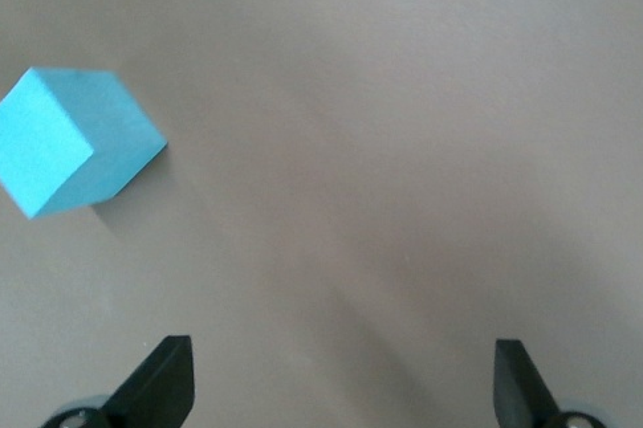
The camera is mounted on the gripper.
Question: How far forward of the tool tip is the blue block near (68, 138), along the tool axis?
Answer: Roughly 11.5 cm ahead of the tips.

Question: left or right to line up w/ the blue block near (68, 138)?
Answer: Easy: left.

